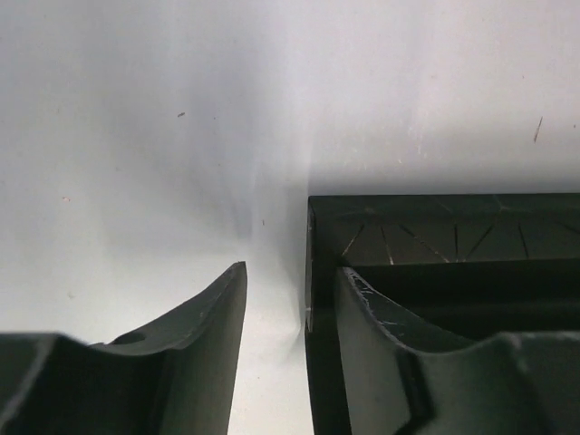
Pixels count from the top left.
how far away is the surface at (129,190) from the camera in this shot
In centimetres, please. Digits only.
14.6
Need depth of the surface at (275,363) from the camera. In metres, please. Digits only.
0.186
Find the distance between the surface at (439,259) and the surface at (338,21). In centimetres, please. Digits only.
9.8
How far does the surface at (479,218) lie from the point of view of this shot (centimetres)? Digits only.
14.3
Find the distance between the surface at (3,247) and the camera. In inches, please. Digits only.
5.9
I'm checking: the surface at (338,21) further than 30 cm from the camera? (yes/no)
No.
